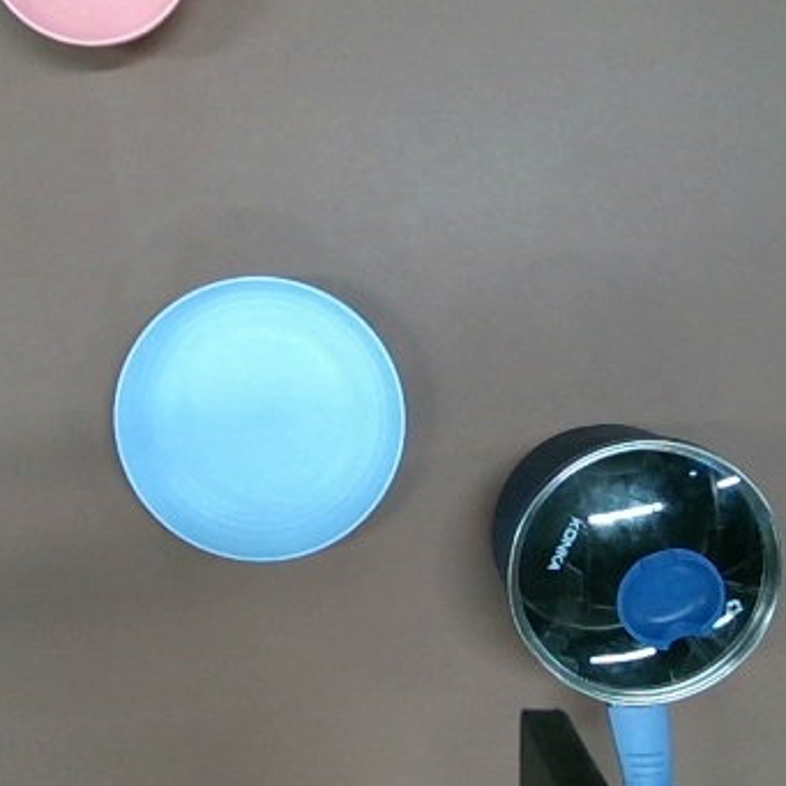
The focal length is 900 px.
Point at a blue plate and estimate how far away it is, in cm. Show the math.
Location: (259, 418)
Opposite edges: (114, 419), (406, 419)
Size in the image = 406 - 114 = 292 px
Actual size: about 20.1 cm
Distance from the camera = focal length * actual size / size in the image = 900 * 20.1 / 292 = 62.0 cm
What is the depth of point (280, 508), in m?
0.642
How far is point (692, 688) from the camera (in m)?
0.542
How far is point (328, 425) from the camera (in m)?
0.637
